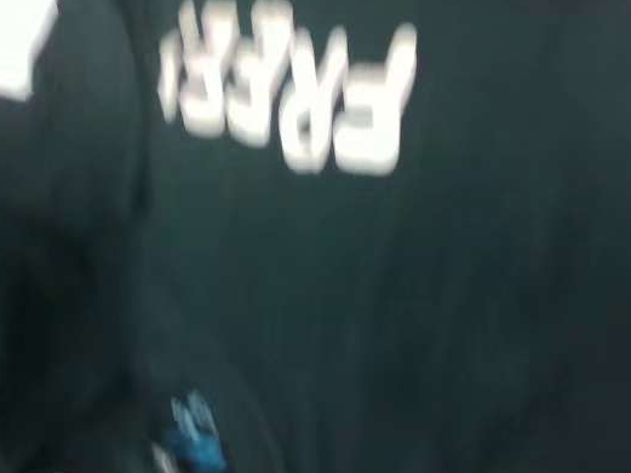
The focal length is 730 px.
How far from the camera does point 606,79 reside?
0.770ft

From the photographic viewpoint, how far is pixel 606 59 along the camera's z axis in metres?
0.235

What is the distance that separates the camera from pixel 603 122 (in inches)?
9.29

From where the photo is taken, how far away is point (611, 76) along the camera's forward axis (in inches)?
9.21
